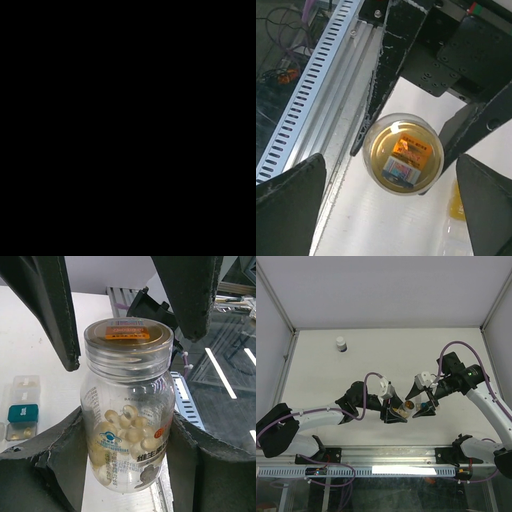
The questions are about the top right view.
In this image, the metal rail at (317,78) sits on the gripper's left.
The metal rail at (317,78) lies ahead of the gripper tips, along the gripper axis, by 10.5 inches.
